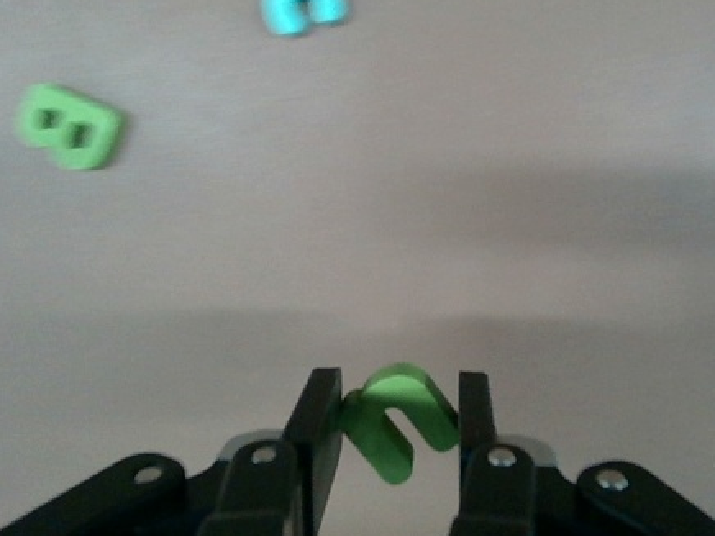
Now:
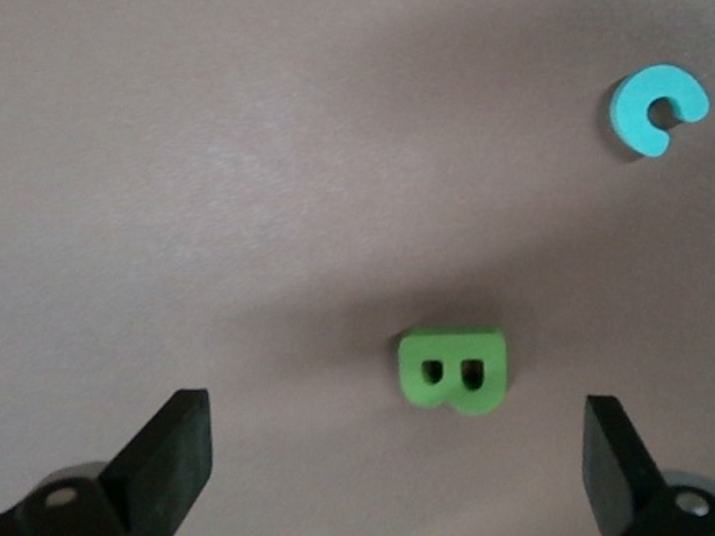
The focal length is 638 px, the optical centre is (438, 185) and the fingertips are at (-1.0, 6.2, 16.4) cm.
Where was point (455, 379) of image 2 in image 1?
[60, 133]
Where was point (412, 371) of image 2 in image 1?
[28, 111]
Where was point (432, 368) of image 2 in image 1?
[45, 117]
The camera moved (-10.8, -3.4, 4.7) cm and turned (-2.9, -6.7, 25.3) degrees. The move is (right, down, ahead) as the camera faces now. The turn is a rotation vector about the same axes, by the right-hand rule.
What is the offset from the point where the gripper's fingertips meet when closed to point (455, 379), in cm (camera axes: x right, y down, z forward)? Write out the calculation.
Match in image 1: (60, 133)
Lens distortion: small
Without the rotation = (60, 133) rotated by (2.9, 6.7, -25.3) degrees = (159, 247)
Parallax in x = 159 - 455 = -296 px
Pixels from centre = 159 - 438 = -279 px
Depth = (focal length * move right - pixels from centre * move ahead) / parallax = (638 * (-10.8) - (-279) * 4.7) / (-296) = (-6890.4 - (-1311.3)) / (-296) = -5579.1 / (-296) = 18.8 cm
Right of the camera = (x - centre x) * depth / focal length = (455 - 438) * 18.8 / 638 = 0.5 cm
Down from the camera = (y - centre y) * depth / focal length = (379 - 185) * 18.8 / 638 = 5.7 cm
From the fingertips = (right, down, depth) - fingertips = (0.5, 5.7, 18.8) - (-1.0, 6.2, 16.4) = (1.5, -0.5, 2.4) cm
Would closing now pinch that exact spot? no
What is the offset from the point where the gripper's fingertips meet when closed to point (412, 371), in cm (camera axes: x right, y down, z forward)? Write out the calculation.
Match in image 1: (28, 111)
Lens distortion: small
Without the rotation = (28, 111) rotated by (2.9, 6.7, -25.3) degrees = (125, 241)
Parallax in x = 125 - 412 = -287 px
Pixels from centre = 125 - 438 = -313 px
Depth = (focal length * move right - pixels from centre * move ahead) / parallax = (638 * (-10.8) - (-313) * 4.7) / (-287) = (-6890.4 - (-1471.1)) / (-287) = -5419.3 / (-287) = 18.9 cm
Right of the camera = (x - centre x) * depth / focal length = (412 - 438) * 18.9 / 638 = -0.8 cm
Down from the camera = (y - centre y) * depth / focal length = (371 - 185) * 18.9 / 638 = 5.5 cm
From the fingertips = (right, down, depth) - fingertips = (-0.8, 5.5, 18.9) - (-1.0, 6.2, 16.4) = (0.2, -0.7, 2.5) cm
Would closing now pinch that exact spot? no
